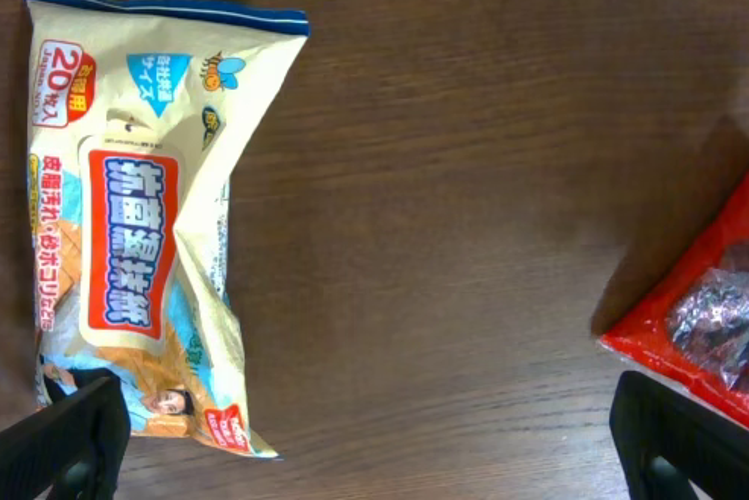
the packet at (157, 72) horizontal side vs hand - left
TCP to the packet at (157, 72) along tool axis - 14.5 cm
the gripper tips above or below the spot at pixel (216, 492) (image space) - above
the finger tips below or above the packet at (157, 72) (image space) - below
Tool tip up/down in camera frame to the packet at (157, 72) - up
